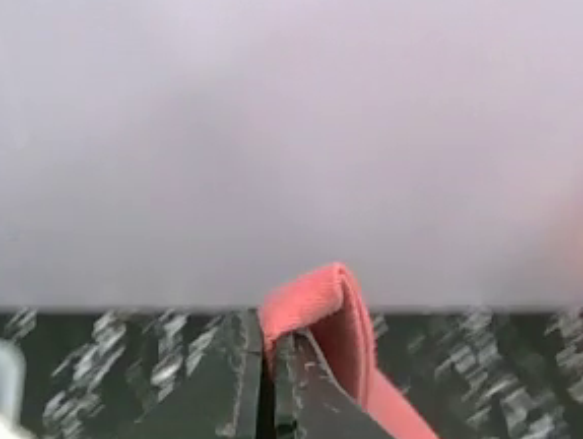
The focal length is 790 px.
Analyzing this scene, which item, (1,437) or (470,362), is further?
(470,362)

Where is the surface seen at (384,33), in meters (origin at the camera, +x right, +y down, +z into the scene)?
(0.088, -0.174, 0.747)

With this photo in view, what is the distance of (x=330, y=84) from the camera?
2.542 ft

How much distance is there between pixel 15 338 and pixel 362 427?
84.8 centimetres

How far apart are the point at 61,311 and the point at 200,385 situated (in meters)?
0.851

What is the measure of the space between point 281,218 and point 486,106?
247 millimetres

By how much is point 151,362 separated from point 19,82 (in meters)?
0.335

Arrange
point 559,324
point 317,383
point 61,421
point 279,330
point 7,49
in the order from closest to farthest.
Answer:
point 317,383
point 279,330
point 7,49
point 61,421
point 559,324

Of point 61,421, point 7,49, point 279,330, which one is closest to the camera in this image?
point 279,330

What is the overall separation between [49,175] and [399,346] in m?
0.447

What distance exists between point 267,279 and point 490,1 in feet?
1.304

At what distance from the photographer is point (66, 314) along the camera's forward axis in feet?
2.984

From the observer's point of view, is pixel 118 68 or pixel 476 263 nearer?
pixel 118 68

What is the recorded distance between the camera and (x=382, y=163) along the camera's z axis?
0.846 metres

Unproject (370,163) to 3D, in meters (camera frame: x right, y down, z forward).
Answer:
(0.084, -0.059, 0.843)

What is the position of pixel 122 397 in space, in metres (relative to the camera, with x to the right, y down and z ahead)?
(-0.178, 0.188, 0.830)

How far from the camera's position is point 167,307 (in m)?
0.940

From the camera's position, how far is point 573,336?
101.0 centimetres

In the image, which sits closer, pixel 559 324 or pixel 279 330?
pixel 279 330

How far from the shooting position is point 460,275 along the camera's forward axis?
3.198 ft

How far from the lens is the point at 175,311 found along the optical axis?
93.8cm

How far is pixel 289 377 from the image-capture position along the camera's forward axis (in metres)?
0.107

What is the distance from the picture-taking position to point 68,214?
32.70 inches
